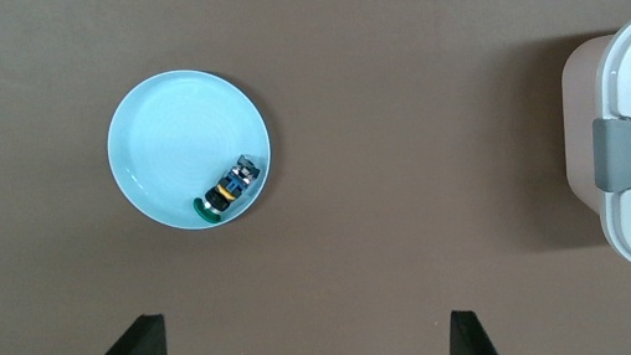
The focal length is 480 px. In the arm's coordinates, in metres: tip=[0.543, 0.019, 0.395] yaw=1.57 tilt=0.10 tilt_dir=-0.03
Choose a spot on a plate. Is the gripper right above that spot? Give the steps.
Plate: pixel (181, 128)
Spot straight below the gripper: (334, 128)
Gap right in the image ~ -0.177 m
Gap up in the image ~ 0.002 m
Image right, in the arm's axes = (cos(yaw), sin(yaw)) = (cos(1.57), sin(1.57)) = (0.001, 1.000)
Image up, in the arm's axes = (-sin(yaw), cos(yaw)) = (-1.000, 0.001)
Move = gap right * image right + gap up * image up = -0.177 * (0.001, 1.000) + 0.002 * (-1.000, 0.001) = (-0.002, -0.177) m
Target = tip + move = (0.543, 0.019) + (-0.002, -0.177) = (0.541, -0.158) m
Distance to move = sqrt((-0.002)**2 + (-0.177)**2) = 0.177 m
Lined up (within 0.02 m)? 0.177 >= 0.02, so no
